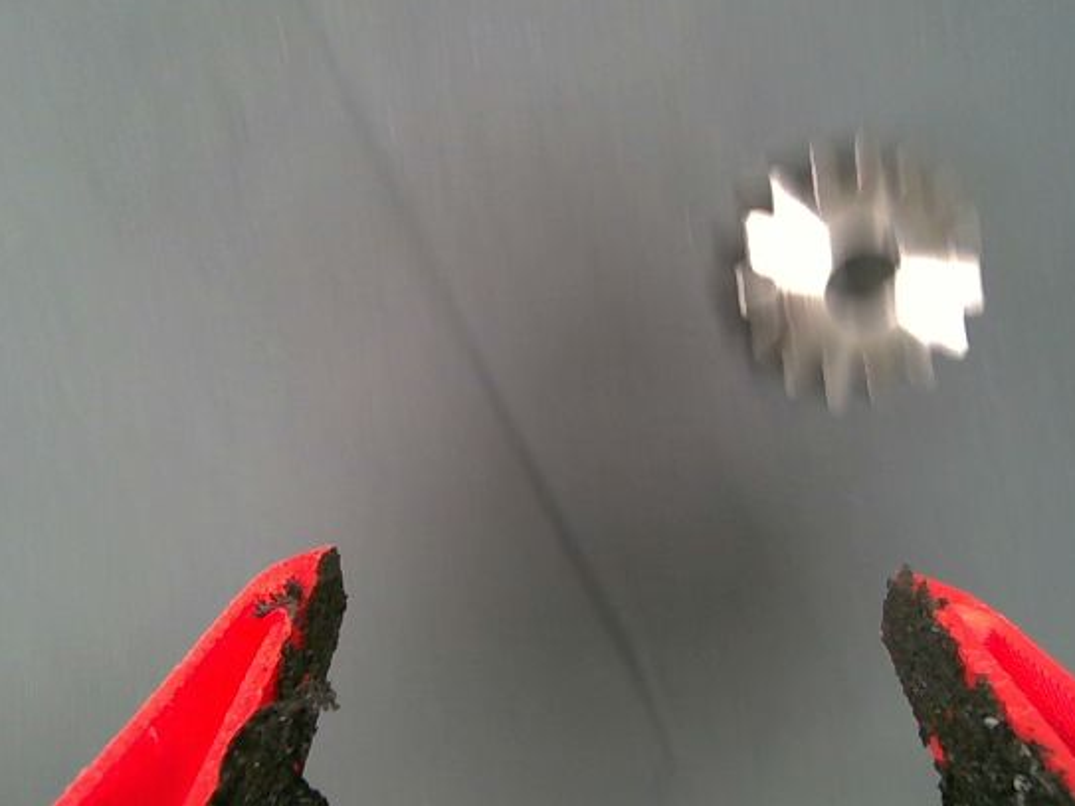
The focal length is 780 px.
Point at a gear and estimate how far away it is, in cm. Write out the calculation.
Location: (858, 272)
Endpoints: (741, 302), (979, 234)
Apparent size = sqrt((979 - 741)^2 + (302 - 234)^2) = 248 px
Actual size ≈ 5.9 cm
Distance from the camera = focal length * actual size / apparent size = 780 * 5.9 / 248 = 18.6 cm
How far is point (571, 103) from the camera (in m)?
0.18
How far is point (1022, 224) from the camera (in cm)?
18.3
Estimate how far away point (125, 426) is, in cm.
19.6
